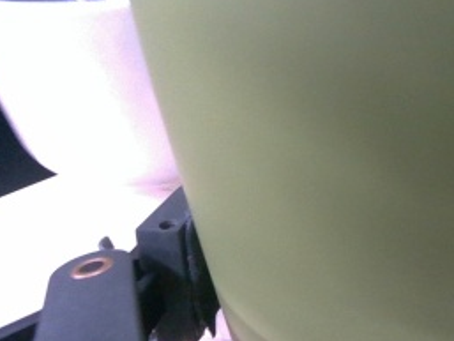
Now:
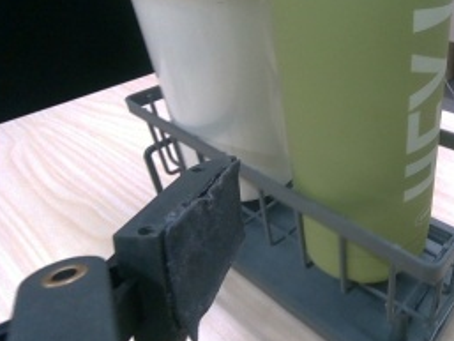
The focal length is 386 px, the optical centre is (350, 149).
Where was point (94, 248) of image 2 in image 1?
out of view
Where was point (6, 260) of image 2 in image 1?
out of view
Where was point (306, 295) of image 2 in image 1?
out of view
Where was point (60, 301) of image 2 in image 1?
on the gripper
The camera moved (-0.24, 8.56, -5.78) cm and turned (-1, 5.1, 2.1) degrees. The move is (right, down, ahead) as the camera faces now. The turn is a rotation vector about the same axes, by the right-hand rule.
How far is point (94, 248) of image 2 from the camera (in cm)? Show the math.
Same point in image 1: out of view, so can't triangulate
Depth: about 28.1 cm
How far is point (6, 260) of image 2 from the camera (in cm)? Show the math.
Same point in image 1: out of view, so can't triangulate
Depth: about 27.3 cm
